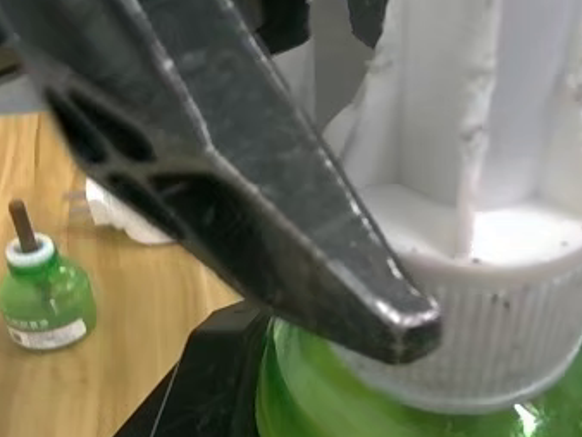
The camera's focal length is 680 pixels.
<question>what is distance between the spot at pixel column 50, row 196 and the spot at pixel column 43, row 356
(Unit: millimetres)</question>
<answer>147</answer>
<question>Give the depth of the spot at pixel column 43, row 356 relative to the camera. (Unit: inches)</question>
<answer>13.8</answer>
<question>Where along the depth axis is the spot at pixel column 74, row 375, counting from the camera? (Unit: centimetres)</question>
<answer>34.1</answer>
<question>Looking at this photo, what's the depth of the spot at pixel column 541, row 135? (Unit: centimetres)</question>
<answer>5.3</answer>
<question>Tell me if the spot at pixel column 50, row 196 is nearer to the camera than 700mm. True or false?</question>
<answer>true</answer>
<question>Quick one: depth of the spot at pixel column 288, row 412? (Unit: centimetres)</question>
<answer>6.6</answer>
